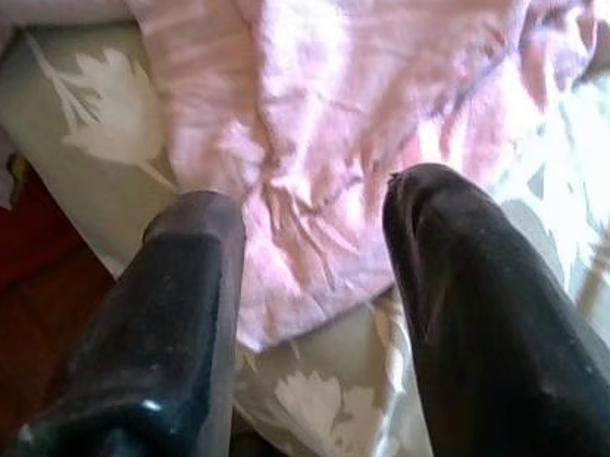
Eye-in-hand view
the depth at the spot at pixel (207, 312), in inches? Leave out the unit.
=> 2.7
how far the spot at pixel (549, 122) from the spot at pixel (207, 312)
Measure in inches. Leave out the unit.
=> 10.2
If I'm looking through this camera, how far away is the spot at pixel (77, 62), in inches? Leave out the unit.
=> 11.8
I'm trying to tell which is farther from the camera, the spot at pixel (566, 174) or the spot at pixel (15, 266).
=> spot at pixel (15, 266)
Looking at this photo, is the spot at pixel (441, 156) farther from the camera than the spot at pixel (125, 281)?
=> Yes.
